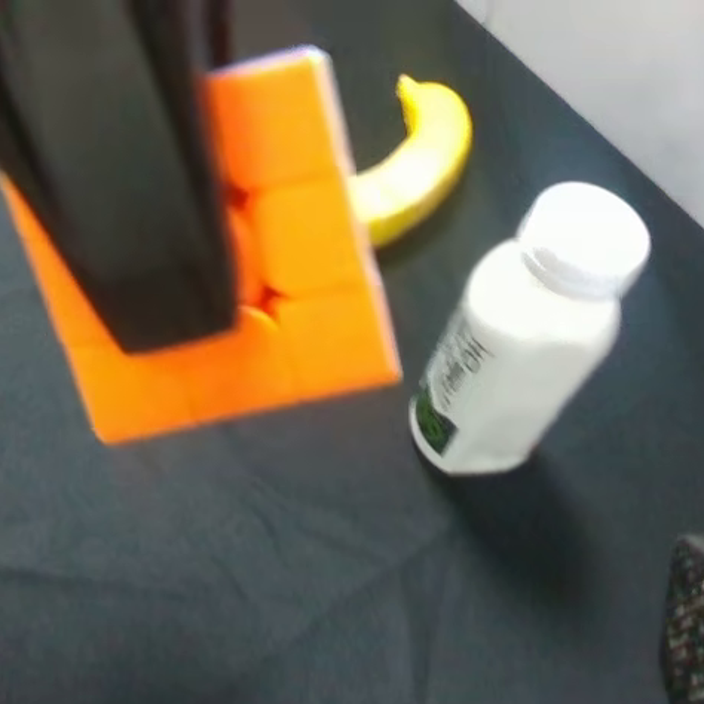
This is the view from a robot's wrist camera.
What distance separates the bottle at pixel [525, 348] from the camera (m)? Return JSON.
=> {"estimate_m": 0.331}
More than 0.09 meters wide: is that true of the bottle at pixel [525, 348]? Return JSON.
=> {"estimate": false}
